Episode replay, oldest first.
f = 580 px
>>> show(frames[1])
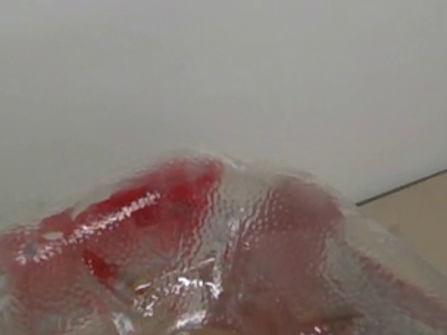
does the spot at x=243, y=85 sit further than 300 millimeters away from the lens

yes

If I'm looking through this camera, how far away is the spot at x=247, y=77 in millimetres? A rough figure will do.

530

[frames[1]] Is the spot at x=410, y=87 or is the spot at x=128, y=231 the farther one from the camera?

spot at x=410, y=87

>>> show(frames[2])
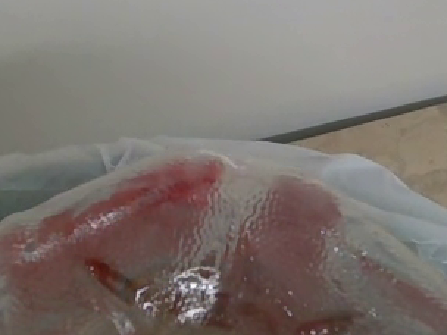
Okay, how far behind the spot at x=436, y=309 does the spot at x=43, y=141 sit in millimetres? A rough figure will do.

348

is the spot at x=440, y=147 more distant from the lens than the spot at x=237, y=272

yes

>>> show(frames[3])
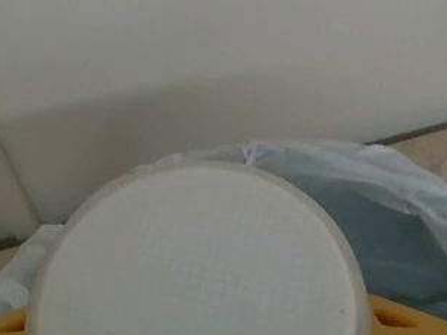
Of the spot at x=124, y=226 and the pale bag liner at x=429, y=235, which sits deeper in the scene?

pale bag liner at x=429, y=235

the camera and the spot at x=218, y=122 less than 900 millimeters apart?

yes

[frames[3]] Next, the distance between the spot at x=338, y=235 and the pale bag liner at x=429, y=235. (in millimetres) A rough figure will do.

199

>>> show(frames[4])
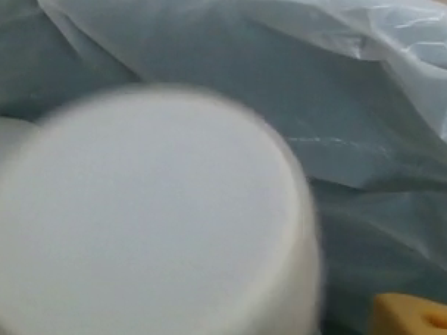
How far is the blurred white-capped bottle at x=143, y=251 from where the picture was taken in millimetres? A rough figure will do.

59

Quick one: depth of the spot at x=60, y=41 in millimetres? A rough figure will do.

138

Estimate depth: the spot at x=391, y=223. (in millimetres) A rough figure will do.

173

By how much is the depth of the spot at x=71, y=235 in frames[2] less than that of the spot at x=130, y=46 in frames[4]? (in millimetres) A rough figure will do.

71

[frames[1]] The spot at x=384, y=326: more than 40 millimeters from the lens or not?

yes

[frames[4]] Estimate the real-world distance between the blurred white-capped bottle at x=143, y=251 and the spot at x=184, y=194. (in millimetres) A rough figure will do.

8

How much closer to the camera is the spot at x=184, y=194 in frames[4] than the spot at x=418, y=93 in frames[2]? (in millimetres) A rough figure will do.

479

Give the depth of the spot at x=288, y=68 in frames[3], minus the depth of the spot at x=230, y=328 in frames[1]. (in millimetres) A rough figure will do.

441

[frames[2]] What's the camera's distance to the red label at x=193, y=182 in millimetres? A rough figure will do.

74

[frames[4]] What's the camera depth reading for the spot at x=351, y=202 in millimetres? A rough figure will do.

183

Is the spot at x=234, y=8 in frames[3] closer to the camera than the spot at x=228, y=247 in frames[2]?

no

